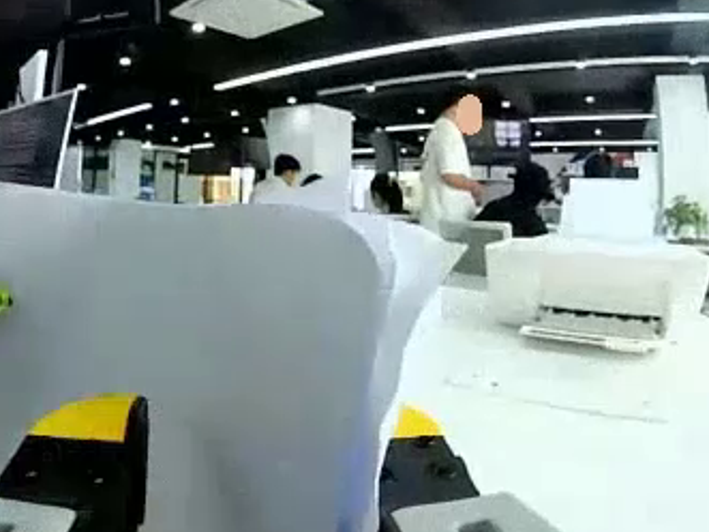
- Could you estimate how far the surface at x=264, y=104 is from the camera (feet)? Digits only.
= 17.5
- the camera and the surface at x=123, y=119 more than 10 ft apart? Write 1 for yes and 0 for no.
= 1
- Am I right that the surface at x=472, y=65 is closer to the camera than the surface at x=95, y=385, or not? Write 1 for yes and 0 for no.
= 0
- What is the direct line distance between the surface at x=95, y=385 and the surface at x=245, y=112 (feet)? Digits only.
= 18.3
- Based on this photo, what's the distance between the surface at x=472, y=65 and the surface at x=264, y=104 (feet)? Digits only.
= 8.8
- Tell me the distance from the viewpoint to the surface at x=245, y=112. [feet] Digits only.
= 17.1
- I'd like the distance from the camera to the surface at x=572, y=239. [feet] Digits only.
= 2.9
